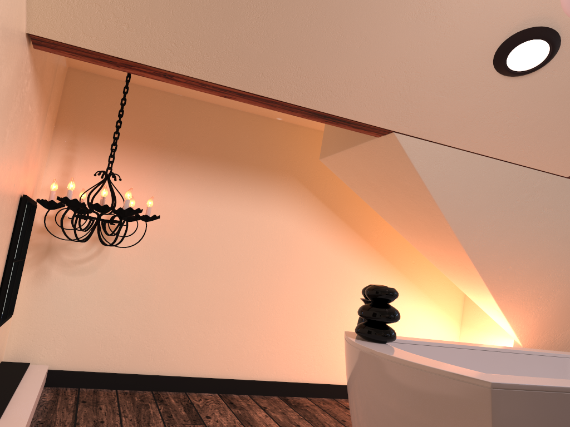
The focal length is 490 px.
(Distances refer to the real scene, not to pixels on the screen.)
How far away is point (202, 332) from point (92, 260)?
83cm

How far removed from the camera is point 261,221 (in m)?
3.41

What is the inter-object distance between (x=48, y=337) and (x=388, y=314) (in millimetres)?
2153

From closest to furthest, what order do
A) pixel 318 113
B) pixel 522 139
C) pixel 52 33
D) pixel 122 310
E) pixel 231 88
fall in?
pixel 52 33
pixel 231 88
pixel 318 113
pixel 522 139
pixel 122 310

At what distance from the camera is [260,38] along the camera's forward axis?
180cm

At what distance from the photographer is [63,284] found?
9.70 ft

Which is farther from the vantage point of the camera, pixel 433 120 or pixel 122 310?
pixel 122 310

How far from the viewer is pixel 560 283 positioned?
3.15 metres

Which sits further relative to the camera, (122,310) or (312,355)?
(312,355)

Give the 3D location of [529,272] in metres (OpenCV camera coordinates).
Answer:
(1.50, 0.24, 3.02)

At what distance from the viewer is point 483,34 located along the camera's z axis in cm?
184

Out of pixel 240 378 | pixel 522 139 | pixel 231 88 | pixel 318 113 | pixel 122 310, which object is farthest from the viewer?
pixel 240 378

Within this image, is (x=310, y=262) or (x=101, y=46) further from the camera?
(x=310, y=262)

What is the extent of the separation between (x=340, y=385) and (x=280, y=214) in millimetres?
1330

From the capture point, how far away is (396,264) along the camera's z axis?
149 inches

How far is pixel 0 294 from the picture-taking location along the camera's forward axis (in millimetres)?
2269

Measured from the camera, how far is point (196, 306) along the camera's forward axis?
324cm

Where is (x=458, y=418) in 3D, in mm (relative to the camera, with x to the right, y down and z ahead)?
(473, 506, 1341)

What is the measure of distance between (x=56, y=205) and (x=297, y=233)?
1.60 metres

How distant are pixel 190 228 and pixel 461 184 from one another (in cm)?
169

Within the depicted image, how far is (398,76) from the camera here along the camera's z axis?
1981 millimetres

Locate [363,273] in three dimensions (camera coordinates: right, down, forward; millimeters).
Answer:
(589, 300, 3691)

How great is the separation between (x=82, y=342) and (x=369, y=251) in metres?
2.07
